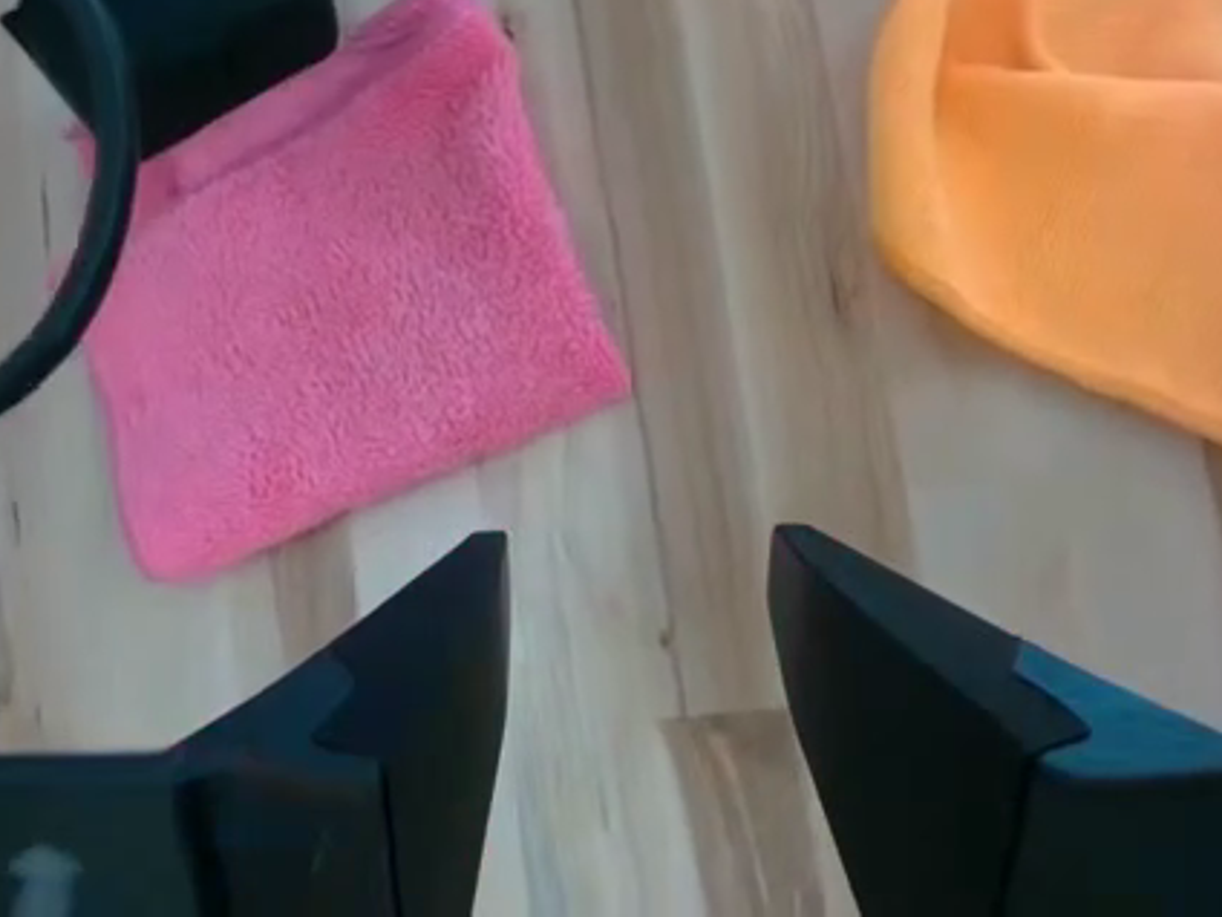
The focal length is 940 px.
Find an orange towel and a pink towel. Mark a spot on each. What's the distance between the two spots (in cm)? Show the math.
Orange towel: at (1168, 64), depth ≈ 27.8 cm
Pink towel: at (350, 335), depth ≈ 31.2 cm
Gap in the image plane ≈ 26.5 cm
Depth gap = 31.2 - 27.8 = 3.4 cm
Distance = sqrt(gap in the image plane^2 + depth gap^2) = sqrt(26.5^2 + 3.4^2) = 26.7 cm
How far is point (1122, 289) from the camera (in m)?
0.275
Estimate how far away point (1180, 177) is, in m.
0.268
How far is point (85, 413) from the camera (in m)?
0.321
